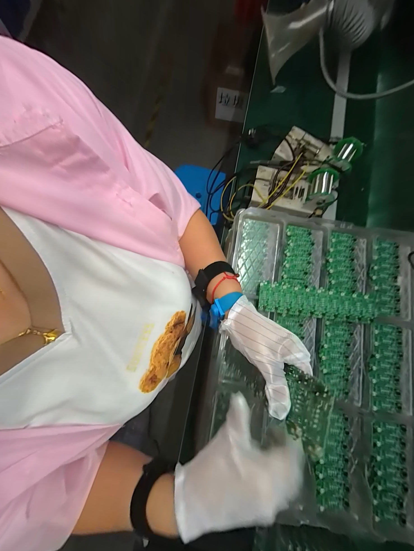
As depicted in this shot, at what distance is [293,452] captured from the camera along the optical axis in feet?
0.70

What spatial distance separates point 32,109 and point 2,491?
271mm

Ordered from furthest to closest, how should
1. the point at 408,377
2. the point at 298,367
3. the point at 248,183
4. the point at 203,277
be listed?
1. the point at 248,183
2. the point at 408,377
3. the point at 203,277
4. the point at 298,367

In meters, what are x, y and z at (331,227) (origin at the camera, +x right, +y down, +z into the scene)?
(0.274, -0.107, 0.448)

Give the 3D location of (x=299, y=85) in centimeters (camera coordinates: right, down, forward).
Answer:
(30.8, -63.7, 68.1)

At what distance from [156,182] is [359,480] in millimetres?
605

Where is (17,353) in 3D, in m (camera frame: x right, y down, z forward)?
(-0.139, 0.057, 0.149)

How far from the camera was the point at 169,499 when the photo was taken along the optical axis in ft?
0.70

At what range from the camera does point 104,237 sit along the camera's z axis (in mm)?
177

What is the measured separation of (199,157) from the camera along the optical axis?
125.8cm

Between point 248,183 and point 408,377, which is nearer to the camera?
point 408,377

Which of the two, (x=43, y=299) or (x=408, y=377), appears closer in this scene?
(x=43, y=299)

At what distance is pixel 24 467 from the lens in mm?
166

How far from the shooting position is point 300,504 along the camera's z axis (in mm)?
349

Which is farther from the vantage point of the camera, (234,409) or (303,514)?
(303,514)

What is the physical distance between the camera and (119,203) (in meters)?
0.18

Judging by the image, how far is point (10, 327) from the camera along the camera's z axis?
0.14 meters

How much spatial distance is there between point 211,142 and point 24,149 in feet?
4.58

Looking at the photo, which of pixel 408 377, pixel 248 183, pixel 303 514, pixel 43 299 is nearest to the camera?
pixel 43 299

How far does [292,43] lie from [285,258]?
65.1 centimetres

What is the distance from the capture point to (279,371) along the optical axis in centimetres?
21.5

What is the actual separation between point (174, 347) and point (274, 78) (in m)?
0.91

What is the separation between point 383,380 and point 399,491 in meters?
0.18
